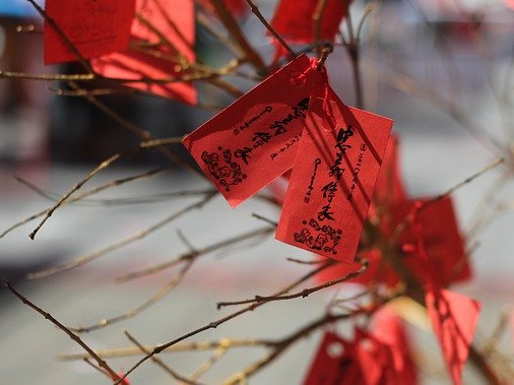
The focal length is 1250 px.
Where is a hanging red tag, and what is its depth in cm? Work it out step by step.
Position in the image: (332, 178)
Edges: (314, 251), (350, 109)
Span in pixels = √((350 - 314)² + (251 - 109)²) = 146 px
Real span ≈ 8.8 cm
Depth = focal length · real span / span in pixels = 1250 · 8.8 / 146 = 75.3 cm
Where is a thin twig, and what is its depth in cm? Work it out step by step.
Position in the image: (65, 330)
Edges: (4, 280), (118, 376)
Span in pixels = √((118 - 4)² + (376 - 280)²) = 149 px
Real span ≈ 9.1 cm
Depth = focal length · real span / span in pixels = 1250 · 9.1 / 149 = 76.3 cm
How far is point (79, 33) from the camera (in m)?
0.790
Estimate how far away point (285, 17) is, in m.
0.850
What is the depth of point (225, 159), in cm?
74.7
